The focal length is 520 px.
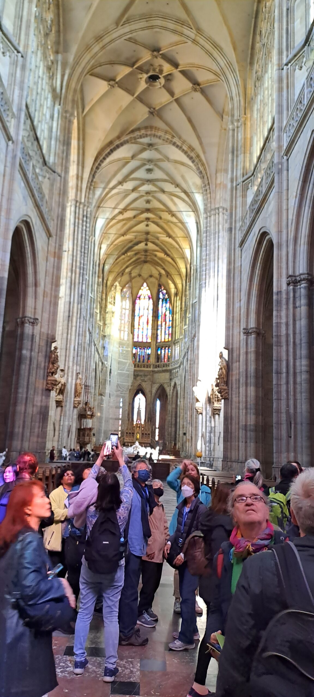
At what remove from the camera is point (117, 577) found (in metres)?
3.93

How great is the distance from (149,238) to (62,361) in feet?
64.9

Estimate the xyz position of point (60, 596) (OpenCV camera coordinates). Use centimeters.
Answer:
(-42, 107, 223)

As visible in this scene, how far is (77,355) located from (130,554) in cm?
2178

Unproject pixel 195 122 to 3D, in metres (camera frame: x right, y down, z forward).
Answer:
(1.91, -11.11, 25.55)

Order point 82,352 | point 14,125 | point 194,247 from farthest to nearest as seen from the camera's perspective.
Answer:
1. point 194,247
2. point 82,352
3. point 14,125

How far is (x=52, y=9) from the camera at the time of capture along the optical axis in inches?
680

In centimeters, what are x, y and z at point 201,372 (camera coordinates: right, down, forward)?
(221, 119, 2564)

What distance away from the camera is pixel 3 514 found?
4.25 metres

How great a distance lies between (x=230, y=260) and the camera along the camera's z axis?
17.6m

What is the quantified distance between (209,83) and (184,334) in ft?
71.2

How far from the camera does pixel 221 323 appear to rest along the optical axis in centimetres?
2355

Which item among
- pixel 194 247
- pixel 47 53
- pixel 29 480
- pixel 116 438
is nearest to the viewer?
pixel 29 480

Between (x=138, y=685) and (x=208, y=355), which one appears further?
(x=208, y=355)

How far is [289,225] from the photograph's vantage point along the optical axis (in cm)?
1083

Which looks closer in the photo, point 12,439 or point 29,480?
point 29,480

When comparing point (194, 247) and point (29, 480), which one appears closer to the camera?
point (29, 480)

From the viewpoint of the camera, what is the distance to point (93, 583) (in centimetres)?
394

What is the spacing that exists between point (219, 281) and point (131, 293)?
89.4 feet

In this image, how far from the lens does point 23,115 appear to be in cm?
1184

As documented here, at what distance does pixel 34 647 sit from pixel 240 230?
16.1 metres

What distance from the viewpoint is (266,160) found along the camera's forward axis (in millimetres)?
14625

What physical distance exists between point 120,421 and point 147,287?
13.5 m
